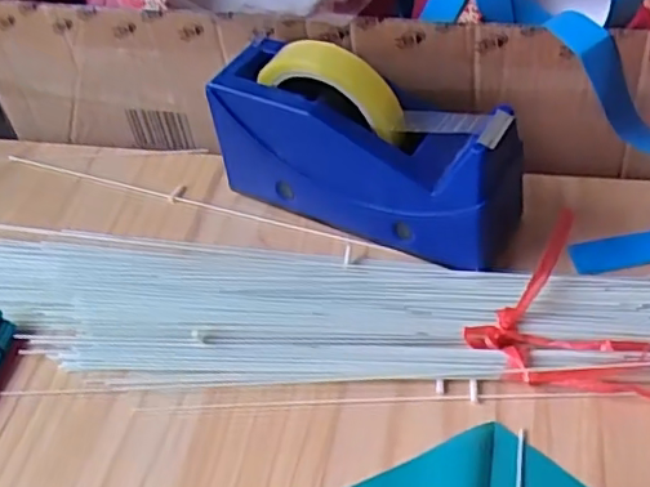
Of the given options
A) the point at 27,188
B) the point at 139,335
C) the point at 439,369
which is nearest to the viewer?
the point at 439,369

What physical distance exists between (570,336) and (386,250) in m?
0.14

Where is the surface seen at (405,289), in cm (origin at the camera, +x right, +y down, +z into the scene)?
(5.0, 2.9, 45.4)

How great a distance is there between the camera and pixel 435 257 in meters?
0.47

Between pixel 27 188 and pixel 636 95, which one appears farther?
pixel 27 188

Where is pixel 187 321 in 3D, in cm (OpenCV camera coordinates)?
(-8.6, 4.9, 46.3)

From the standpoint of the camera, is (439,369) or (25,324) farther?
(25,324)

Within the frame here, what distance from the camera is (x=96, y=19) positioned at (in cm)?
56.9

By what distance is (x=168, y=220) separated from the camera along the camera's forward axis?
0.56 metres

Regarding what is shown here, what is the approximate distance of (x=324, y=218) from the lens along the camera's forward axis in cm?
50.5

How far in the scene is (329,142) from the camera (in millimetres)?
454

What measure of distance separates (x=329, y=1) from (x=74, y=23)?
0.677 ft

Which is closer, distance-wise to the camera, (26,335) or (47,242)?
(26,335)

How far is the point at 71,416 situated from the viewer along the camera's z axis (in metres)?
0.44

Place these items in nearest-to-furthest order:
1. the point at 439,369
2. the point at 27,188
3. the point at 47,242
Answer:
the point at 439,369 < the point at 47,242 < the point at 27,188

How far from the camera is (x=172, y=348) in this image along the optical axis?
454mm

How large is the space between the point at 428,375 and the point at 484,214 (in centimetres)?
10.0

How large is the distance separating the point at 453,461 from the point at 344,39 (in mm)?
296

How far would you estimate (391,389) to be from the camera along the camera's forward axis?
1.373 ft

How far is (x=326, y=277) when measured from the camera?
472 millimetres

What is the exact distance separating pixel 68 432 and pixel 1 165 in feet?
0.89

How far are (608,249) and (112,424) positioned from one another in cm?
32.3

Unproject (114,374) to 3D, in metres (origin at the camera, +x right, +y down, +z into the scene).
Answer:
(-0.128, 0.080, 0.452)
